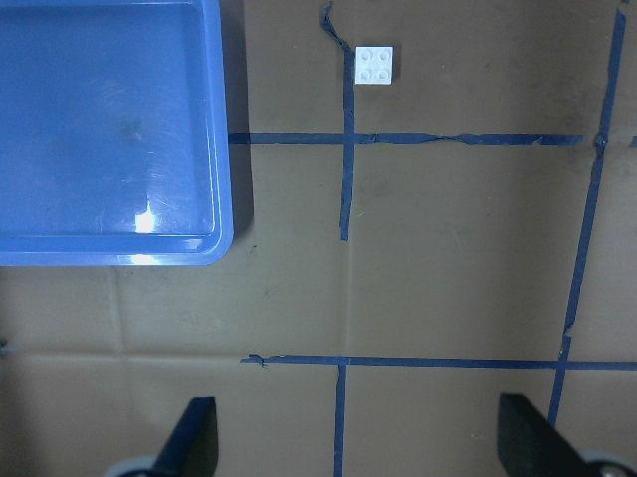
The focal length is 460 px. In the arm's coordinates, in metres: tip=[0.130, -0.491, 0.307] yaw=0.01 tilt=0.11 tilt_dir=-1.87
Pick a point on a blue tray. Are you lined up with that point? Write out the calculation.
Blue tray: at (115, 174)
Where the gripper would land: (343, 227)
Offset right in the image: about -0.225 m
Offset up in the image: about 0.059 m
Image right, in the arm's axes = (cos(yaw), sin(yaw)) = (cos(0.01), sin(0.01)) = (1.000, 0.010)
Image up, in the arm's axes = (-sin(yaw), cos(yaw)) = (-0.010, 1.000)
Move = offset right * image right + offset up * image up = -0.225 * (1.000, 0.010) + 0.059 * (-0.010, 1.000) = (-0.226, 0.057) m
Target = tip + move = (0.130, -0.491) + (-0.226, 0.057) = (-0.096, -0.434) m
Distance to move = sqrt((-0.226)^2 + 0.057^2) = 0.233 m
Lined up (within 0.02 m)? 0.233 >= 0.02, so no
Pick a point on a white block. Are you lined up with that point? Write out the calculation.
White block: at (372, 59)
Where the gripper would land: (343, 227)
Offset right in the image: about 0.029 m
Offset up in the image: about 0.156 m
Image right, in the arm's axes = (cos(yaw), sin(yaw)) = (cos(0.01), sin(0.01)) = (1.000, 0.010)
Image up, in the arm's axes = (-sin(yaw), cos(yaw)) = (-0.010, 1.000)
Move = offset right * image right + offset up * image up = 0.029 * (1.000, 0.010) + 0.156 * (-0.010, 1.000) = (0.027, 0.156) m
Target = tip + move = (0.130, -0.491) + (0.027, 0.156) = (0.157, -0.335) m
Distance to move = sqrt(0.027^2 + 0.156^2) = 0.158 m
Lined up (within 0.02 m)? 0.158 >= 0.02, so no
